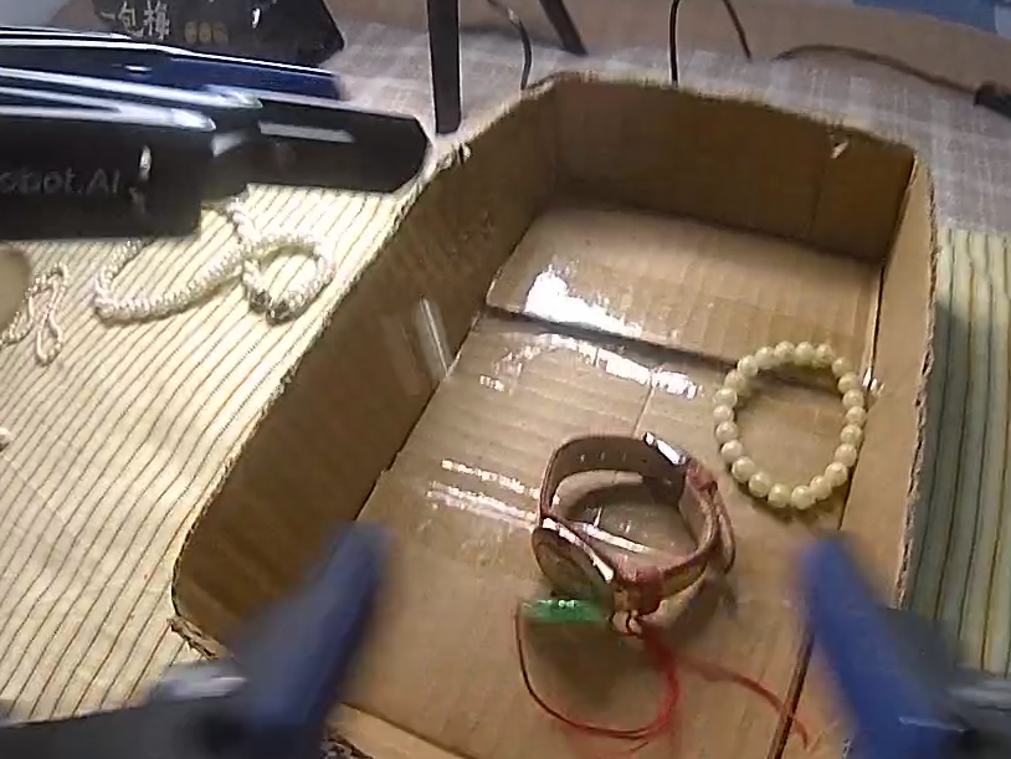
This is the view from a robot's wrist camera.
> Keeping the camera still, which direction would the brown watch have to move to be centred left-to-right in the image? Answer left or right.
Left
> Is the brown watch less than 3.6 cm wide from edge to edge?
No
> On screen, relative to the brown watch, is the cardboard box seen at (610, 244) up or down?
Up
